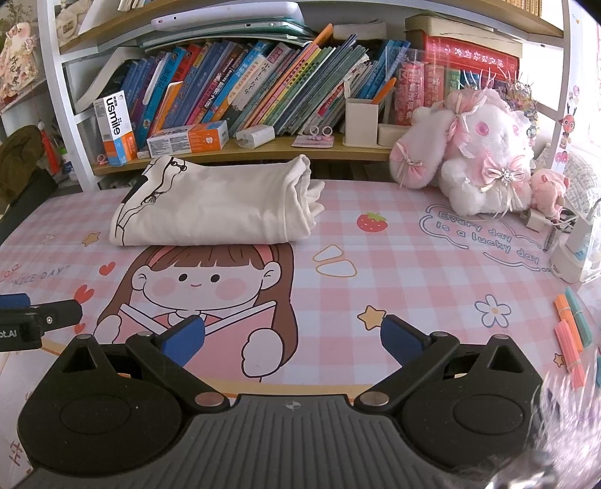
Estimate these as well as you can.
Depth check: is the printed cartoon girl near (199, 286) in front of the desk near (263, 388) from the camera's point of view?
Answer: No
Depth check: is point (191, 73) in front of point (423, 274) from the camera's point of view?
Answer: No
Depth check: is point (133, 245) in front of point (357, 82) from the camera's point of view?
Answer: Yes
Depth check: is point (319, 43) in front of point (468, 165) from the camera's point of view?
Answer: No
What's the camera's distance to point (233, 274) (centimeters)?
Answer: 28.0cm
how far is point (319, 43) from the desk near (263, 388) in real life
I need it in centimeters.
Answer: 48.9cm
